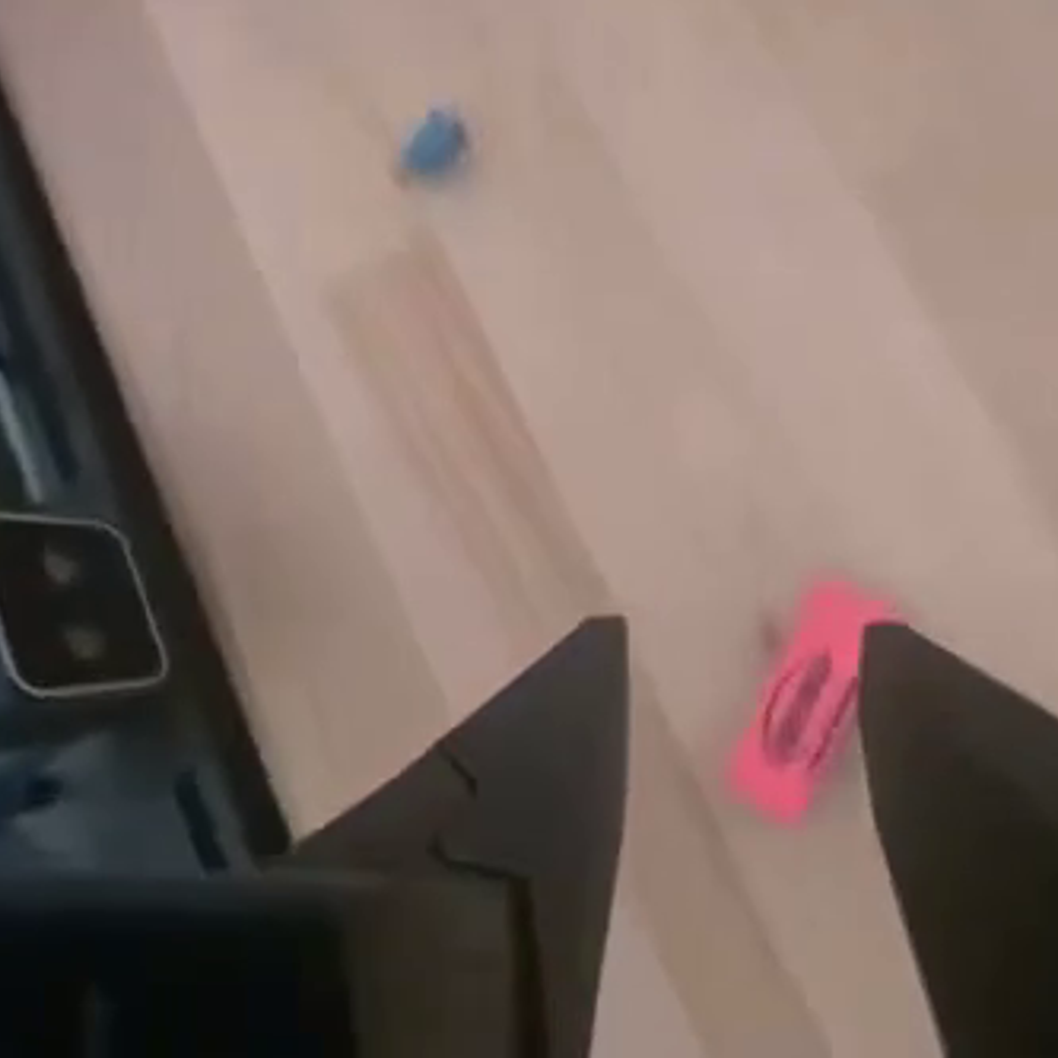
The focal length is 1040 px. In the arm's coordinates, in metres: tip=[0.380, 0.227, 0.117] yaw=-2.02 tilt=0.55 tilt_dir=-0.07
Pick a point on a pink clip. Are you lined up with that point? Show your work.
Pink clip: pixel (799, 697)
Going straight down, the gripper lands at: (822, 650)
Gap right in the image ~ -0.005 m
Gap up in the image ~ -0.010 m
Image right, in the arm's axes = (cos(yaw), sin(yaw)) = (cos(-2.02), sin(-2.02)) = (-0.434, -0.901)
Image up, in the arm's axes = (-sin(yaw), cos(yaw)) = (0.901, -0.434)
Move = gap right * image right + gap up * image up = -0.005 * (-0.434, -0.901) + (-0.010) * (0.901, -0.434) = (-0.007, 0.009) m
Target = tip + move = (0.380, 0.227) + (-0.007, 0.009) = (0.373, 0.236) m
Length of the move = sqrt((-0.007)**2 + 0.009**2) = 0.011 m
Lined up (within 0.02 m)? 0.011 < 0.02, so yes
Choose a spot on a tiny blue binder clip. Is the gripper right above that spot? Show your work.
Tiny blue binder clip: pixel (433, 141)
Going straight down, the gripper lands at: (822, 650)
Gap right in the image ~ -0.092 m
Gap up in the image ~ 0.124 m
Image right, in the arm's axes = (cos(yaw), sin(yaw)) = (cos(-2.02), sin(-2.02)) = (-0.434, -0.901)
Image up, in the arm's axes = (-sin(yaw), cos(yaw)) = (0.901, -0.434)
Move = gap right * image right + gap up * image up = -0.092 * (-0.434, -0.901) + 0.124 * (0.901, -0.434) = (0.152, 0.029) m
Target = tip + move = (0.380, 0.227) + (0.152, 0.029) = (0.532, 0.256) m
Length of the move = sqrt(0.152**2 + 0.029**2) = 0.155 m
Lined up (within 0.02 m)? 0.155 >= 0.02, so no
